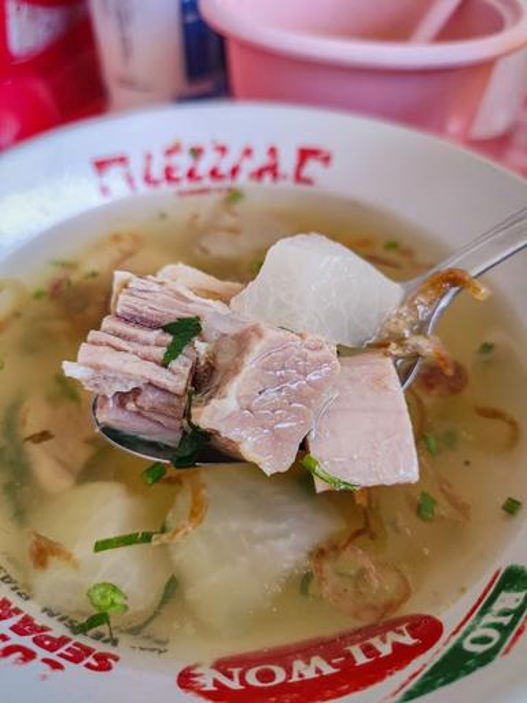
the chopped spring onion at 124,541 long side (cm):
1.4
